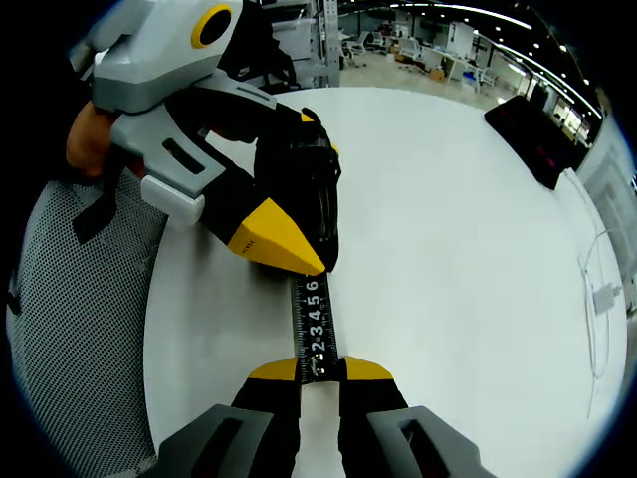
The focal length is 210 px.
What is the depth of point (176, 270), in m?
0.165
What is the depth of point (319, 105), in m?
0.295
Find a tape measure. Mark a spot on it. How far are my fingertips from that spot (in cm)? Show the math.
Where the fingertips would meet: at (327, 348), depth ≈ 12.5 cm
Tape measure: at (315, 338), depth ≈ 11.4 cm
Ahead = object depth - fingertip depth = 11.4 - 12.5 = -1.1 cm
Right of the fingertips ≈ -0.7 cm
Down from the fingertips ≈ -1.3 cm
Distance = sqrt(ahead^2 + right^2 + down^2) = sqrt((-1.1)^2 + (-0.7)^2 + (-1.3)^2) = 1.8 cm
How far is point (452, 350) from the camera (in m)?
0.125
